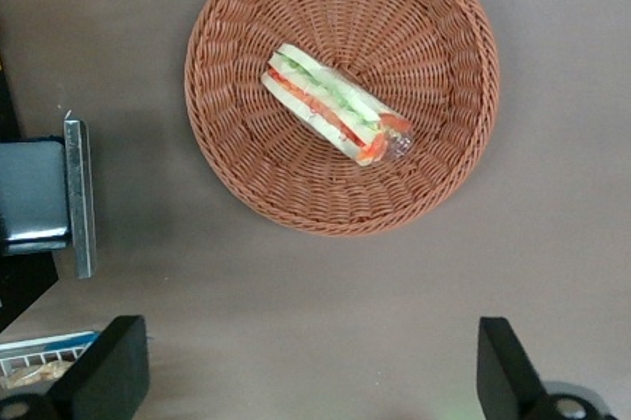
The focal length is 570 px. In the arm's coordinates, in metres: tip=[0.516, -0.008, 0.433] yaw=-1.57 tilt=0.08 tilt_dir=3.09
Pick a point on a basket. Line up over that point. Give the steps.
Basket: at (239, 7)
Spot straight below the gripper: (343, 115)
Error right in the picture: about -0.097 m
Error up in the picture: about 0.089 m
Picture right, in the arm's axes = (cos(yaw), sin(yaw)) = (cos(-1.57), sin(-1.57)) = (0.001, -1.000)
Picture up, in the arm's axes = (-sin(yaw), cos(yaw)) = (1.000, 0.001)
Move = error right * picture right + error up * picture up = -0.097 * (0.001, -1.000) + 0.089 * (1.000, 0.001) = (0.089, 0.097) m
Goal = tip + move = (0.516, -0.008) + (0.089, 0.097) = (0.605, 0.089) m
Length of the move = sqrt(0.089^2 + 0.097^2) = 0.132 m
Lined up to begin with (within 0.02 m)? 0.132 >= 0.02, so no
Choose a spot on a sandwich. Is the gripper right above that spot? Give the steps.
Sandwich: at (333, 103)
Spot straight below the gripper: (343, 115)
Error right in the picture: about -0.008 m
Error up in the picture: about 0.007 m
Picture right, in the arm's axes = (cos(yaw), sin(yaw)) = (cos(-1.57), sin(-1.57)) = (0.001, -1.000)
Picture up, in the arm's axes = (-sin(yaw), cos(yaw)) = (1.000, 0.001)
Move = error right * picture right + error up * picture up = -0.008 * (0.001, -1.000) + 0.007 * (1.000, 0.001) = (0.007, 0.008) m
Goal = tip + move = (0.516, -0.008) + (0.007, 0.008) = (0.523, 0.000) m
Length of the move = sqrt(0.007^2 + 0.008^2) = 0.011 m
Lined up (within 0.02 m)? 0.011 < 0.02, so yes
